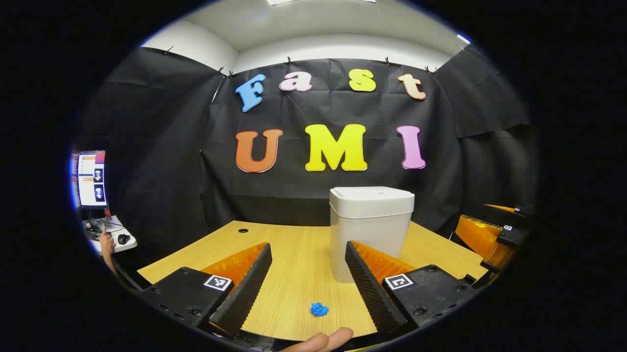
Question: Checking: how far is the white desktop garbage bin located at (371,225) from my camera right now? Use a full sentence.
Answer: The white desktop garbage bin located at (371,225) lies at roughly 29.0 cm from the camera.

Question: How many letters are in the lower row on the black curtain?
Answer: There are three letters in the lower row.

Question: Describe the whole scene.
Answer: A light wooden desk stands in front of black curtains decorated with large colourful letters. A white lidded container and a small blue crumpled item are on the desk, with the black and orange jaws of a gripper reaching in from the bottom. A lit screen is visible at the left edge, and some fingers show at the bottom.

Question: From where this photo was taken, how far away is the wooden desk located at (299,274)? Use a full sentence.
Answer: The image puts the wooden desk located at (299,274) at a depth of 37.4 cm.

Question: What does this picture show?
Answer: A fisheye view shows a gripper's two jaws over a wooden desk with a white bin and a small blue crumpled item, in front of a black curtain with colourful letters.

